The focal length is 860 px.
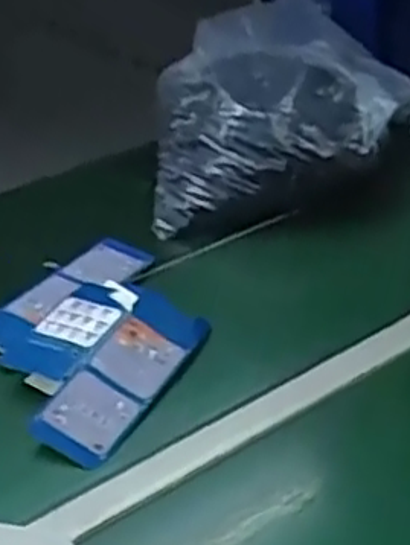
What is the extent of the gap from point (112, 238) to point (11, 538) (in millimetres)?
585

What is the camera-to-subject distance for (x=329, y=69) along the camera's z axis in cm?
114.0

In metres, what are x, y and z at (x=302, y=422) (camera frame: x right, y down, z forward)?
(0.096, 0.147, 0.834)

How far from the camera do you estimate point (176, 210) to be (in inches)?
41.74

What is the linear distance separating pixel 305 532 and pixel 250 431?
11.8cm

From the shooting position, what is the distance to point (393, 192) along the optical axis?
1138 mm

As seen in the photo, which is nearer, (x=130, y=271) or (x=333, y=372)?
(x=333, y=372)

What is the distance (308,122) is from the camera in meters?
1.05

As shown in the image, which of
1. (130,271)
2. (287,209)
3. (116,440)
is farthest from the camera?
(287,209)

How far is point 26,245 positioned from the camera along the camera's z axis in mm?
1066

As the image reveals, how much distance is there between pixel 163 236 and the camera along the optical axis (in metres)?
1.05

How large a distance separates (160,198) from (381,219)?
299 millimetres

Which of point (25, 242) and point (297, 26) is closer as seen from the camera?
point (25, 242)

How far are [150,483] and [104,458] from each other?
4.9 centimetres

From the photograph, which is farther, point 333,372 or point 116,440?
point 333,372

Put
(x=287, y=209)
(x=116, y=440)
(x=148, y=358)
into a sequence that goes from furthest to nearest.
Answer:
(x=287, y=209) → (x=148, y=358) → (x=116, y=440)

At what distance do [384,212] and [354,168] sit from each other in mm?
103

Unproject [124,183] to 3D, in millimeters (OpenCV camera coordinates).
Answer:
(-99, -108, 1088)

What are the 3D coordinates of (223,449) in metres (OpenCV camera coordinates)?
(0.017, 0.164, 0.782)

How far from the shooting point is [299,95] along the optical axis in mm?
1093

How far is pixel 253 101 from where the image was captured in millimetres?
1065

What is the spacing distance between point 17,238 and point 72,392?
1.028ft

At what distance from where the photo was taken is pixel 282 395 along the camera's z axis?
0.84 metres
